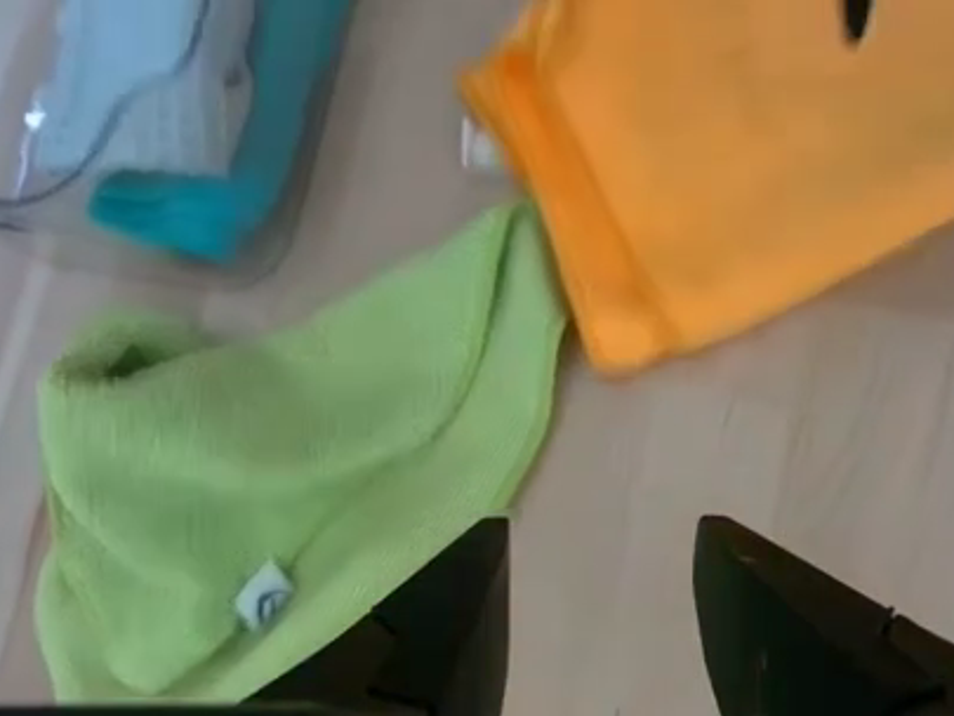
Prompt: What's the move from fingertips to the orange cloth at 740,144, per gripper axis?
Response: The orange cloth at 740,144 is 2.4 inches right, 2.3 inches up and 6.9 inches forward.

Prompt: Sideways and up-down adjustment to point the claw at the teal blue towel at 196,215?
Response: About 5.4 inches left and 1.4 inches up.

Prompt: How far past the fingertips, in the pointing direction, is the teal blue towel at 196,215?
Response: Around 7.8 inches to go.

